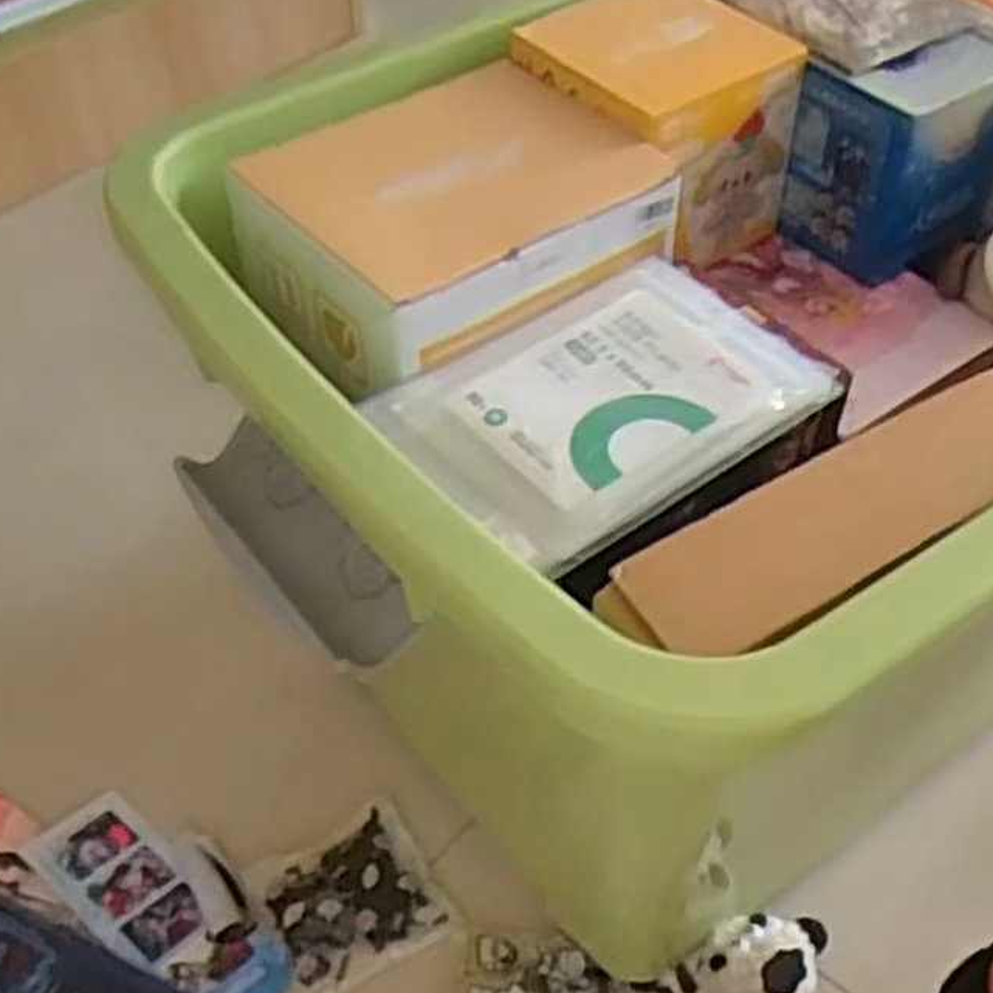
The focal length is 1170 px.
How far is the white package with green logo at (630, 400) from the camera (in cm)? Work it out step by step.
Opposite edges: (360, 412), (844, 385)
True size ≈ 16.6 cm
Size in pixels = sqrt((844 - 360)^2 + (412 - 385)^2) = 485 px
Distance = focal length * true size / size in pixels = 1170 * 16.6 / 485 = 40.0 cm
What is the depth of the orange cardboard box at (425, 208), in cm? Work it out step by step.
Opposite edges: (262, 311), (661, 151)
True size ≈ 16.5 cm
Size in pixels = sqrt((661 - 262)^2 + (311 - 151)^2) = 430 px
Distance = focal length * true size / size in pixels = 1170 * 16.5 / 430 = 44.9 cm
